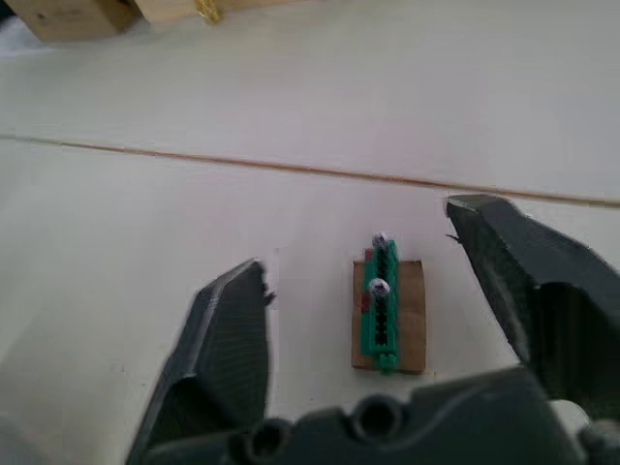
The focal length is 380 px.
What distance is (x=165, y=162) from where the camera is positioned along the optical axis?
22.3cm

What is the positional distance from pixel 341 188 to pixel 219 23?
0.766 ft

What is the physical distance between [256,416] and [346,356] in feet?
0.165

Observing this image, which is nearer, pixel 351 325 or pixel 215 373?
pixel 215 373

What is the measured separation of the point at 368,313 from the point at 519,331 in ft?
0.187

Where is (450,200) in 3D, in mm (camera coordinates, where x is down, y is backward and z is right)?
(-8, -104, 39)

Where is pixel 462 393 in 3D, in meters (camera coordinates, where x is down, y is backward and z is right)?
(0.023, -0.052, 0.021)

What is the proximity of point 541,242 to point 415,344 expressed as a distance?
6.1 cm

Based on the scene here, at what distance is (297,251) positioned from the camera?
0.150 meters

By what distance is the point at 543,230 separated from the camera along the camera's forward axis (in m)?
0.070

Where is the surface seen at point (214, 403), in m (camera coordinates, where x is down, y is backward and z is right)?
(0.031, -0.067, -0.017)

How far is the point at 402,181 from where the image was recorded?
167mm

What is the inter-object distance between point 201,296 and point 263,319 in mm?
19

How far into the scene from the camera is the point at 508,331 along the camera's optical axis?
0.244 feet

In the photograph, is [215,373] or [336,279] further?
[336,279]

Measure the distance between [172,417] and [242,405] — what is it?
0.048 feet

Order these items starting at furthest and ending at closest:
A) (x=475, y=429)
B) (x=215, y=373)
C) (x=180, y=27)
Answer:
(x=180, y=27) > (x=215, y=373) > (x=475, y=429)

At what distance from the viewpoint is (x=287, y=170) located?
0.600 ft

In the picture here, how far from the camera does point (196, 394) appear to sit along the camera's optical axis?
0.065 m

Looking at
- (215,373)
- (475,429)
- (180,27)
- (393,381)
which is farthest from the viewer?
(180,27)

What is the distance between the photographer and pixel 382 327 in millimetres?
118

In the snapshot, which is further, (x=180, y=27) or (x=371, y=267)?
(x=180, y=27)

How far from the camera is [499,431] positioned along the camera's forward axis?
0.150 feet
